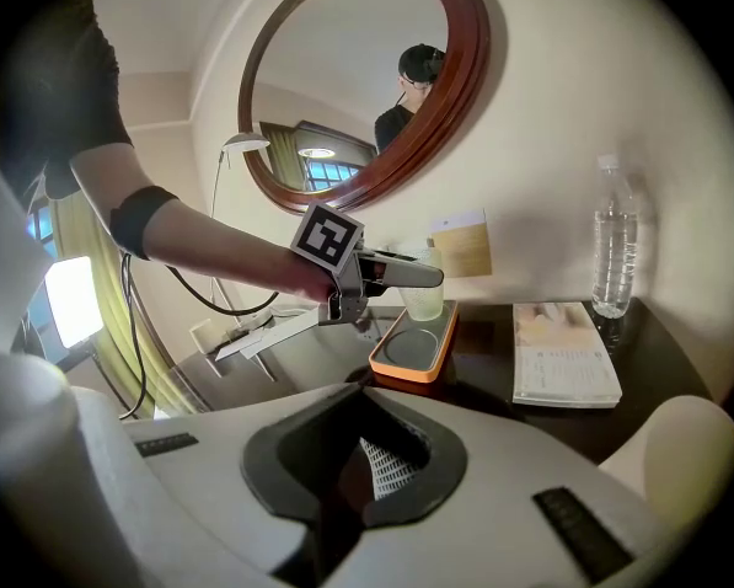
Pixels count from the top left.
In this picture, how far from the camera is the cup seen at column 424, row 293? That's 27.8 centimeters.
Quick one: depth of the point at column 473, row 274? Close to 32.2 centimeters.
Measure the tray seen at column 413, row 347 to the cup seen at column 424, row 293, straight line. I get 8.3 centimeters.
Now find how far the point at column 246, row 338 is from the point at column 473, row 274. Just about 62.0 centimeters.
Check whether the point at column 260, row 391 lies at a greater depth than the point at column 224, row 207. Yes or no? no
